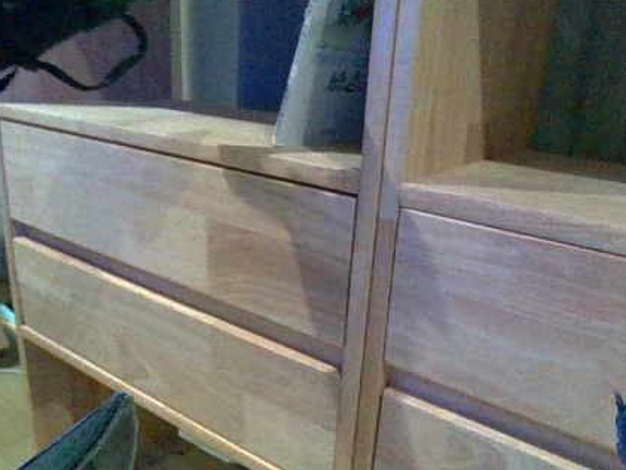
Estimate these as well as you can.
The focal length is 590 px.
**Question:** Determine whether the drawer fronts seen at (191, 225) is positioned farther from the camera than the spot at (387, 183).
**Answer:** Yes

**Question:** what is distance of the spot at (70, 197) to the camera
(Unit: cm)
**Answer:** Around 71.5 cm

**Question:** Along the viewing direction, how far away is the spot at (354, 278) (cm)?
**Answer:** Around 47.4 cm

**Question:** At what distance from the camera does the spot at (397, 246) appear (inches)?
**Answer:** Around 17.5 in

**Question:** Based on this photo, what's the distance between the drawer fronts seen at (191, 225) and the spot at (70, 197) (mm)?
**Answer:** Around 213 mm

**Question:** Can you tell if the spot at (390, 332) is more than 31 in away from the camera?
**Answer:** No

